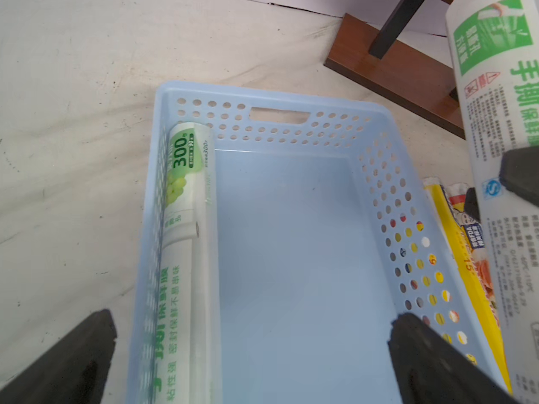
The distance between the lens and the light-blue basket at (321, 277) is 29.7 cm.
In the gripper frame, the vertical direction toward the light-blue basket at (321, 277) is down.
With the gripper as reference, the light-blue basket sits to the right.
